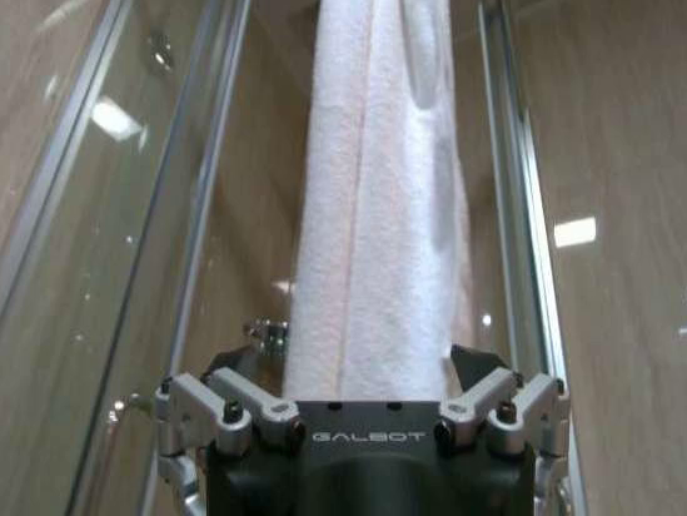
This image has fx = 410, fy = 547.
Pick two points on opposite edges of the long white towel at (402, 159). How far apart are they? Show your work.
True size ≈ 16.3 cm
Edges: (308, 151), (459, 165)
Size in pixels = √((459 − 308)² + (165 − 151)²) = 152 px
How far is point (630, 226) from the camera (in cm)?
106.8
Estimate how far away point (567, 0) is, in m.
1.420
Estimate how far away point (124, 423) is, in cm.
46.3
